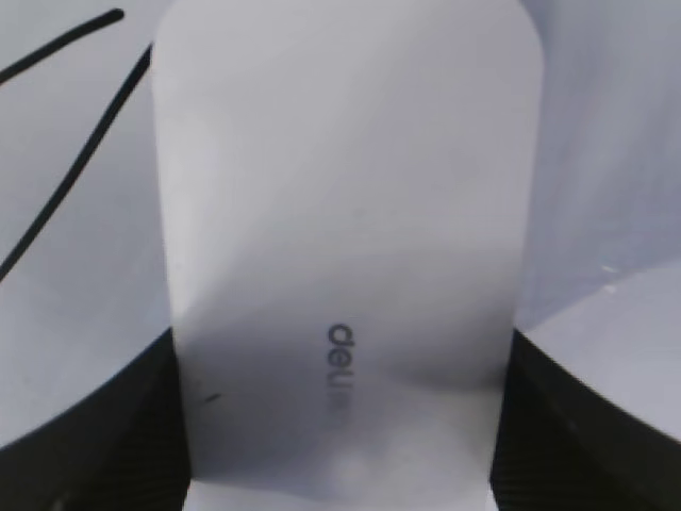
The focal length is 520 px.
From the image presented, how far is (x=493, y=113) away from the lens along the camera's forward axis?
80 millimetres

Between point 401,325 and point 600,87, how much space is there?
6.8 cm

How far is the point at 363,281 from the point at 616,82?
71 mm

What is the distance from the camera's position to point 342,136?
3.23 inches

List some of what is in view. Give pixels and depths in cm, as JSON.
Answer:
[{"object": "eraser", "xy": [341, 213], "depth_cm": 8.5}]

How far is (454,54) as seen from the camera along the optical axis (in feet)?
0.257

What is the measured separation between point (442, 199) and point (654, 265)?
0.075m

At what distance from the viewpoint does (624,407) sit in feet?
0.473

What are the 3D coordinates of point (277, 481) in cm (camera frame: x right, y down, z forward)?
(-1.3, 4.7, 10.1)

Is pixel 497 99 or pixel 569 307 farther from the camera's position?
pixel 569 307

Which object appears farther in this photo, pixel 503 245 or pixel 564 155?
pixel 564 155

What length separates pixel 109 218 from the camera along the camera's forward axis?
123 millimetres

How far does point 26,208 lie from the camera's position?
0.123m

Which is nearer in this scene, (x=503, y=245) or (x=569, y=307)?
(x=503, y=245)

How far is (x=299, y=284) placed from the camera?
0.089 meters

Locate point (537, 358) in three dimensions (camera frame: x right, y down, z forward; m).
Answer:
(0.035, 0.022, 0.095)

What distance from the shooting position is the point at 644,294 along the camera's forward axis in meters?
0.131

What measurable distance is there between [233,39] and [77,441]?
2.40 inches
